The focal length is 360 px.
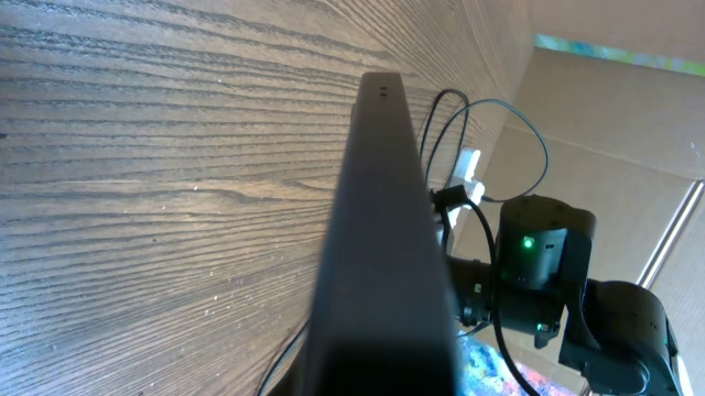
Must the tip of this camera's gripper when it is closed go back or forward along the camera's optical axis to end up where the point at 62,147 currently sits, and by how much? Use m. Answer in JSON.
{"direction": "forward", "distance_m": 0.039}

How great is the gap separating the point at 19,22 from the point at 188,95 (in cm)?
6.4

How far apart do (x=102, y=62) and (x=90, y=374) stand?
0.15 m

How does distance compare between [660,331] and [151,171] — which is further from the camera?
[660,331]

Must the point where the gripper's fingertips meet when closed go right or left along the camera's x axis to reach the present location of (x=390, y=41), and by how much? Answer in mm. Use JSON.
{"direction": "right", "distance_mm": 33}

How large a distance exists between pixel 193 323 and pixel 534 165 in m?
0.95

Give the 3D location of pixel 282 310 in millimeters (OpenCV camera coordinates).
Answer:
(-64, 102, 324)

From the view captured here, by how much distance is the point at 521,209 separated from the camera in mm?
296

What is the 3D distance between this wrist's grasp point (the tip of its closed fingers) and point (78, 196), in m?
0.13

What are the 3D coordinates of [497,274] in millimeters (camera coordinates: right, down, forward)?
(127, 67, 315)

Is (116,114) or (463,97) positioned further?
(463,97)

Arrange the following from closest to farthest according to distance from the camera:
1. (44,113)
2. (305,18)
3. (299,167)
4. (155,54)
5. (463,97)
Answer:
(44,113) → (155,54) → (305,18) → (299,167) → (463,97)

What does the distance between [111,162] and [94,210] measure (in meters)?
0.02

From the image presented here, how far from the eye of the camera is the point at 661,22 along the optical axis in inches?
25.60

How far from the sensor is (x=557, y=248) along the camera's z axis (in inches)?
10.93

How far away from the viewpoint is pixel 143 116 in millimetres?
155

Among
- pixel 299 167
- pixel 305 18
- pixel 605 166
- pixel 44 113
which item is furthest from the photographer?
pixel 605 166

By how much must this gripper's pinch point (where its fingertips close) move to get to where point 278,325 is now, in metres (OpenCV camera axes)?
(-0.068, 0.082, 0.232)

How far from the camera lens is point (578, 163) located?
899mm

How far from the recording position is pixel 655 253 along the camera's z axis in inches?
32.76

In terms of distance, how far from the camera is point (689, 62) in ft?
2.47

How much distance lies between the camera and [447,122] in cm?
53.0

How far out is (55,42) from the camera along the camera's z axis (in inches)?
4.77

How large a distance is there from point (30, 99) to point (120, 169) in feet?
0.14

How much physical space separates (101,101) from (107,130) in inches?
0.46

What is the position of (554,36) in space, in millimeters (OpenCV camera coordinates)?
(475, -383, 837)

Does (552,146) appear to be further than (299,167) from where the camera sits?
Yes
